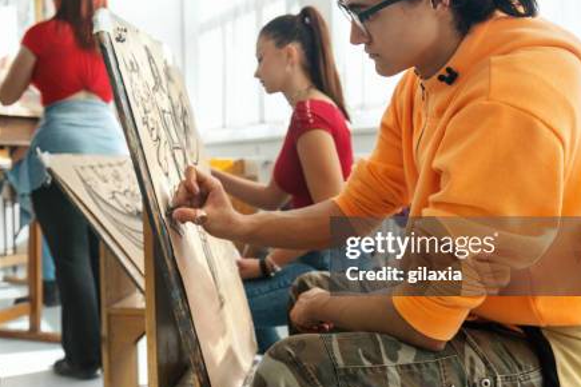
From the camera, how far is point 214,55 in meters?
5.55

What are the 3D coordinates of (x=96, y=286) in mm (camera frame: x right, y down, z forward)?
(-666, 319, 2122)

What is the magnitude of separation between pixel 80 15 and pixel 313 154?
43.4 inches

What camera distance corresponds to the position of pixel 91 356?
203 cm

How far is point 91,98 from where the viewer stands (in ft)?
6.88

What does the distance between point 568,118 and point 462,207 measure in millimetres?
146

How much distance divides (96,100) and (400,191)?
1.39 metres

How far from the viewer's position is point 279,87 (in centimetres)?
164

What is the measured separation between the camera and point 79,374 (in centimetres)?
204

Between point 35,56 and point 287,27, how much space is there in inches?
37.6

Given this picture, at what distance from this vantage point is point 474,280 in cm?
68

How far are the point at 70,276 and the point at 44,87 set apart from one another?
647mm

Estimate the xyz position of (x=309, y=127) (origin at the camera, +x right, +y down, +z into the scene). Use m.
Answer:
(0.04, -0.15, 1.42)

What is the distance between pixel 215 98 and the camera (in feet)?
18.4

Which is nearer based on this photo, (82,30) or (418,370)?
(418,370)

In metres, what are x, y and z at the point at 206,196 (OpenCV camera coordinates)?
(-0.13, 0.00, 0.92)

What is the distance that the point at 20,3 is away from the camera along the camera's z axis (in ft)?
9.46

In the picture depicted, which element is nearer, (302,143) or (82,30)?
(302,143)

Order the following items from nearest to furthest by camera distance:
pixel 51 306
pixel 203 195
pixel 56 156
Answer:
pixel 203 195 → pixel 56 156 → pixel 51 306

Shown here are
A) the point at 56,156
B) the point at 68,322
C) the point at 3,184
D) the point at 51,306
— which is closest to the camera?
the point at 56,156

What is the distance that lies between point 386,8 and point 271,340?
1.00 meters

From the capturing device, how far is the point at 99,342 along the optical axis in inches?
80.5

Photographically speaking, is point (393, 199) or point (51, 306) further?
point (51, 306)
